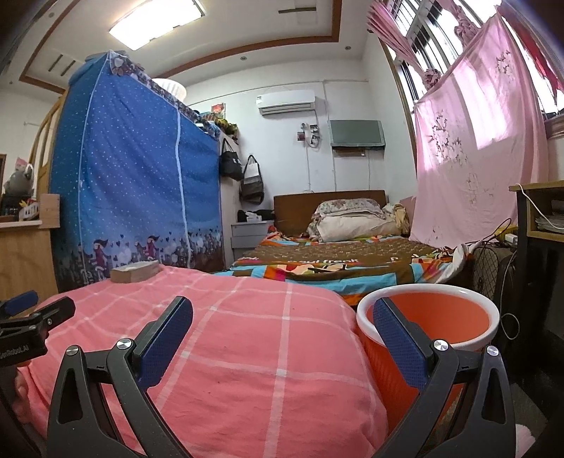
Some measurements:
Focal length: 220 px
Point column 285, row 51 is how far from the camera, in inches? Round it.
95 inches
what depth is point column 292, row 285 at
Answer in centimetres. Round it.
44 centimetres
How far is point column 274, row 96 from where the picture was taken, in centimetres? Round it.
258 centimetres
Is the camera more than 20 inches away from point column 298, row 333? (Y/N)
N
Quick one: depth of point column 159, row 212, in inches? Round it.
45 inches
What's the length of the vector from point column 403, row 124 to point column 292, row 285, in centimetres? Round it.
219 centimetres
